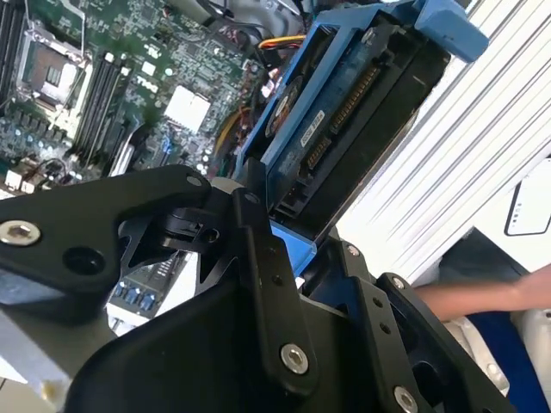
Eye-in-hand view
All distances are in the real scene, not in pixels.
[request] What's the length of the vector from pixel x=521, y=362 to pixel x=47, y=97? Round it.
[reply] roughly 94 centimetres
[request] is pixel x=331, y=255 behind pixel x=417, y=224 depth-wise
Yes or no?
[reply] no
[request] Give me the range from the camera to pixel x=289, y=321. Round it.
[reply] roughly 7 centimetres
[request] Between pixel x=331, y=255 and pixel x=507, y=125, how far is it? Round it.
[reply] roughly 44 centimetres
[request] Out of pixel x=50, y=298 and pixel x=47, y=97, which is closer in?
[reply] pixel x=50, y=298
